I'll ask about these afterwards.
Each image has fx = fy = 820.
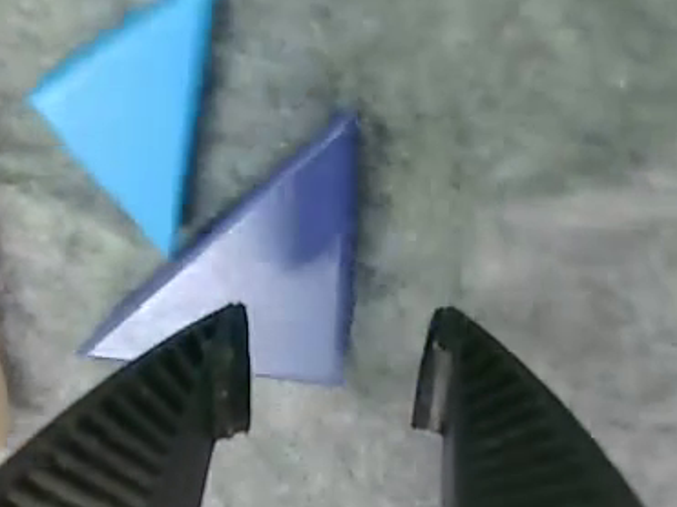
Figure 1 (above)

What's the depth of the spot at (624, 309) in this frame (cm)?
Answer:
14.7 cm
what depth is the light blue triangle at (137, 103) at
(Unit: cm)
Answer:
12.0 cm
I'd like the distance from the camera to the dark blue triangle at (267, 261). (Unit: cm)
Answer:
13.4 cm
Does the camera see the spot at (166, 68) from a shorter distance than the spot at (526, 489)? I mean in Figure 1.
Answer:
No
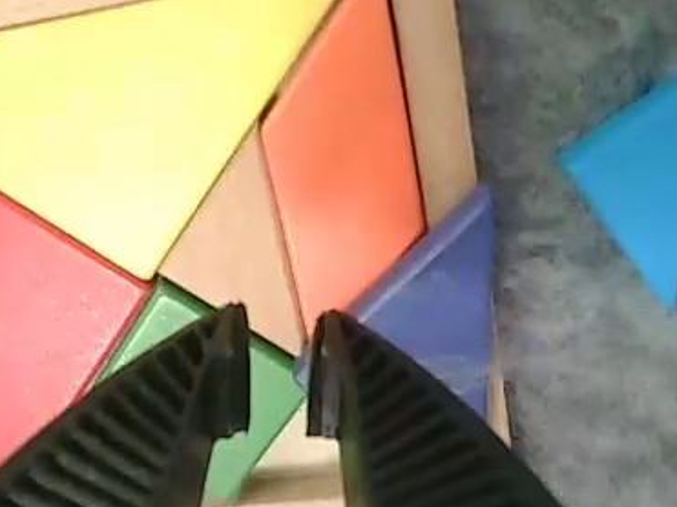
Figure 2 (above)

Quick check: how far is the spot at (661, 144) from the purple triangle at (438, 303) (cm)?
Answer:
4.8 cm
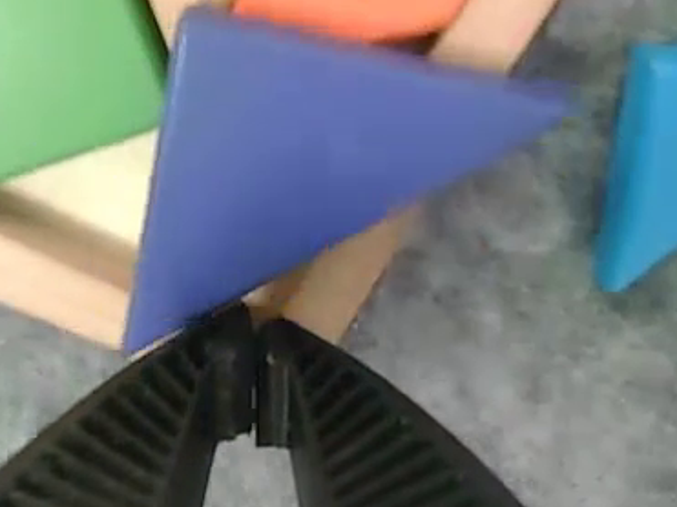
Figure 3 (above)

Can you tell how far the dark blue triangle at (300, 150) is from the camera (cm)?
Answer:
10.1 cm
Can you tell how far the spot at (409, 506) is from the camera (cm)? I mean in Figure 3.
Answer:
9.1 cm
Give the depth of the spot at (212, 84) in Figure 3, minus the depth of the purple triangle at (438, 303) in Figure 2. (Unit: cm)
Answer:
-5.8 cm
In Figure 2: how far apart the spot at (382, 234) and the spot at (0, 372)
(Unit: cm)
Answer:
8.4 cm
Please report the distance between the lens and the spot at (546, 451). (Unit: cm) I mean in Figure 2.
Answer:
17.4 cm
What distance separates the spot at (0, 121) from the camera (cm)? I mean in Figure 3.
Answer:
10.5 cm
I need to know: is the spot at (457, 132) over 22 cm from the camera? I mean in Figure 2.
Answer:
No
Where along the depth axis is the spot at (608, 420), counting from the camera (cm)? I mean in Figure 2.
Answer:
17.0 cm
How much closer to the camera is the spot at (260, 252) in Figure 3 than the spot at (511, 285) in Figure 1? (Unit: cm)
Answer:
3.7 cm
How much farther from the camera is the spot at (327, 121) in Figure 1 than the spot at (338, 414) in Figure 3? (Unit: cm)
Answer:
2.3 cm
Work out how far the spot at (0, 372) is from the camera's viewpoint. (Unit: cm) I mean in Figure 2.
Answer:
16.9 cm
